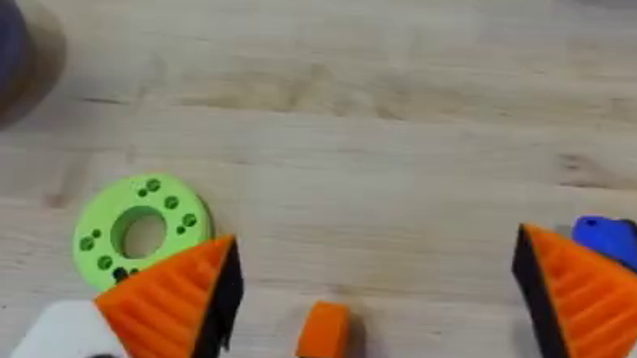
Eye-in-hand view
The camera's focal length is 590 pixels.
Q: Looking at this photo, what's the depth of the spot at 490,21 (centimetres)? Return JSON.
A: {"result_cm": 47.8}
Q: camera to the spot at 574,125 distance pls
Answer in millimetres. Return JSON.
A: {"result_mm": 437}
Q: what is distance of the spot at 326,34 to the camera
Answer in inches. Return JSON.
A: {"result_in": 19.1}
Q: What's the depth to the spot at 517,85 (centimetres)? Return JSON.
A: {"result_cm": 45.3}
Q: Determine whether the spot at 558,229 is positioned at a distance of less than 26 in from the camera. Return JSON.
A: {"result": true}
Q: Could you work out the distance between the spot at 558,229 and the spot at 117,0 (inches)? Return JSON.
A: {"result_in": 15.7}
